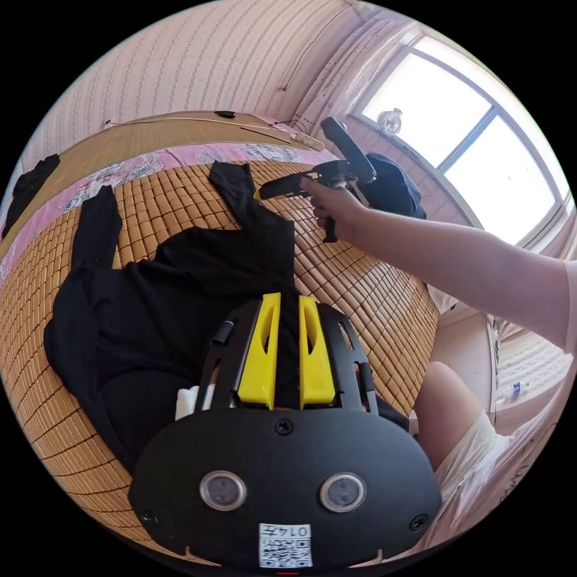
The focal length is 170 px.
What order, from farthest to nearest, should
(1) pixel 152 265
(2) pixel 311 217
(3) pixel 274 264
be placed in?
(2) pixel 311 217 → (3) pixel 274 264 → (1) pixel 152 265

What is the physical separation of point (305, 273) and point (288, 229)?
0.12m

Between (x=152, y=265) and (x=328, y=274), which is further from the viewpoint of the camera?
(x=328, y=274)

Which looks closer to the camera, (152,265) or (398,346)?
(152,265)

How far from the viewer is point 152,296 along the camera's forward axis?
210 mm

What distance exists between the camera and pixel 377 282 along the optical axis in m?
0.45

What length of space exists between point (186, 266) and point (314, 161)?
2.935 ft

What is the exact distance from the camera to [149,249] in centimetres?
24.0

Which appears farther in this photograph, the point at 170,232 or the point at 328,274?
the point at 328,274

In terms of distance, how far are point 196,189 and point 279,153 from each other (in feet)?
1.78

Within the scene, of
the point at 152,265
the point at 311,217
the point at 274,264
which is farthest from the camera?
the point at 311,217

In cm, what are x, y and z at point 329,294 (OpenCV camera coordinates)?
(8.3, 0.1, 35.6)

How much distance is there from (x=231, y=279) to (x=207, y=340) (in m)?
0.11

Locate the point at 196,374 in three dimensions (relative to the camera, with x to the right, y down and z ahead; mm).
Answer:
(-122, 105, 189)

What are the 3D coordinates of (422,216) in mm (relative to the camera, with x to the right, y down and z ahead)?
(495, -292, 476)

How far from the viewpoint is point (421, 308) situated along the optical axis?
0.51m

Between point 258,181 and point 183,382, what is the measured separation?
0.55 m

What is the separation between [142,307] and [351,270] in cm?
45.3

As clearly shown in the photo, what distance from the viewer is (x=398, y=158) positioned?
111.8 centimetres

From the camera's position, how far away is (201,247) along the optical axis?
281mm

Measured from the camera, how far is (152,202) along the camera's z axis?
283 mm

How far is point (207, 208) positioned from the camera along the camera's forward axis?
13.13 inches

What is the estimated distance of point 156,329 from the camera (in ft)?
0.63
